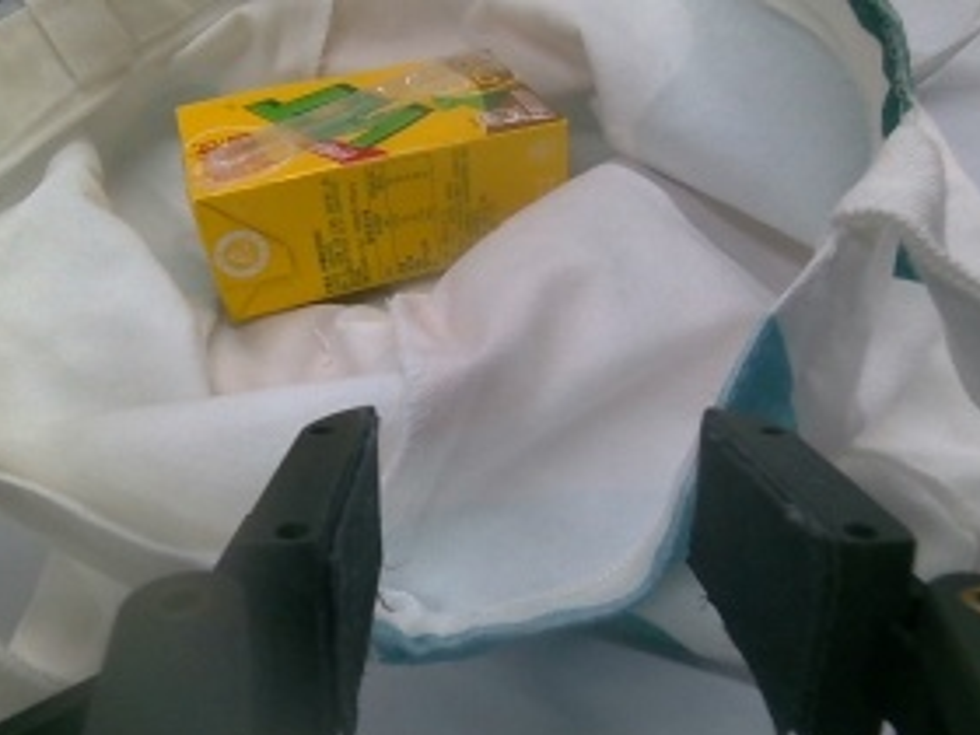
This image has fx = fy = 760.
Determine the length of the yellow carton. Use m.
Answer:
0.105 meters.
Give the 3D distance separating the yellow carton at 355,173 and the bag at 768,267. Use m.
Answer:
0.113 meters.
